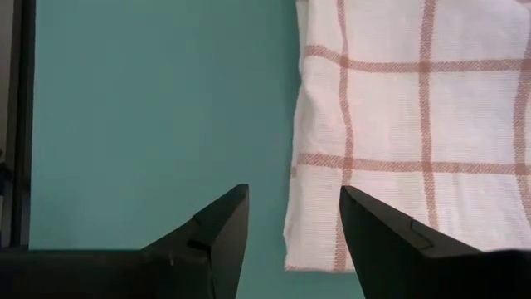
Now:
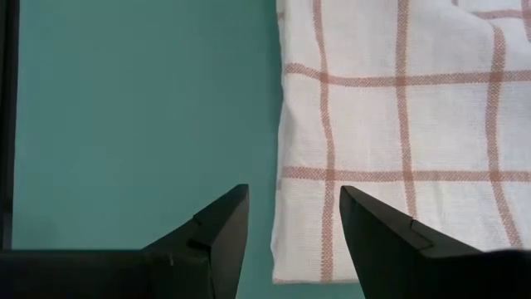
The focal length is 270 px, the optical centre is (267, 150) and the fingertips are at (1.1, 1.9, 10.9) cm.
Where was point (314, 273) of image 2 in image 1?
[327, 261]
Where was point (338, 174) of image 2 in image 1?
[356, 162]
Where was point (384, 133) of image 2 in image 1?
[404, 121]
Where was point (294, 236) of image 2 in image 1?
[308, 223]
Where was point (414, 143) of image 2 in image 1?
[435, 132]
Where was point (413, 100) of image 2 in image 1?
[436, 87]
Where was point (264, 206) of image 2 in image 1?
[278, 193]
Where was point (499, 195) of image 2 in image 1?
[524, 190]
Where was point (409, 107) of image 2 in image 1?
[431, 95]
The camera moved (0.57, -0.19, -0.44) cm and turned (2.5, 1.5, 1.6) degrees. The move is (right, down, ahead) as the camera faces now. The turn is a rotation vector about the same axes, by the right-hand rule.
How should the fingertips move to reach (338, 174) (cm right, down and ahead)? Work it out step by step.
Same point in image 1: (356, 162)
Lens distortion: small
Without the rotation = (356, 162) rotated by (-2.5, -1.5, -1.6) degrees = (349, 171)
Disparity in x = 349 − 338 = 11 px
Pixels from centre = 349 − 267 = 82 px
Depth = (focal length × move right − pixels from centre × move ahead) ÷ disparity = (270 × 0.57 − 82 × (-0.44)) ÷ 11 = (153.9 − (-36.08)) ÷ 11 = 189.98 ÷ 11 = 17.3 cm
Right of the camera = (x − centre x) × depth ÷ focal length = (338 − 267) × 17.3 ÷ 270 = 4.5 cm
Down from the camera = (y − centre y) × depth ÷ focal length = (174 − 150) × 17.3 ÷ 270 = 1.5 cm
From the fingertips = (right, down, depth) − fingertips = (4.5, 1.5, 17.3) − (1.1, 1.9, 10.9) = (3.4, -0.4, 6.4) cm
If I closed now, would that point be between the fingertips? no
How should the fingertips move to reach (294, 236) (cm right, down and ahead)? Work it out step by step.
Same point in image 1: (308, 223)
Lens distortion: small
Without the rotation = (308, 223) rotated by (-2.5, -1.5, -1.6) degrees = (303, 234)
Disparity in x = 303 − 294 = 9 px, too small to triangulate
Depth by eye ≈ 17.1 cm
Right of the camera = (x − centre x) × depth ÷ focal length = (294 − 267) × 17.1 ÷ 270 = 1.7 cm
Down from the camera = (y − centre y) × depth ÷ focal length = (236 − 150) × 17.1 ÷ 270 = 5.4 cm
From the fingertips = (right, down, depth) − fingertips = (1.7, 5.4, 17.1) − (1.1, 1.9, 10.9) = (0.6, 3.5, 6.2) cm
If I closed now, would that point be between the fingertips? no
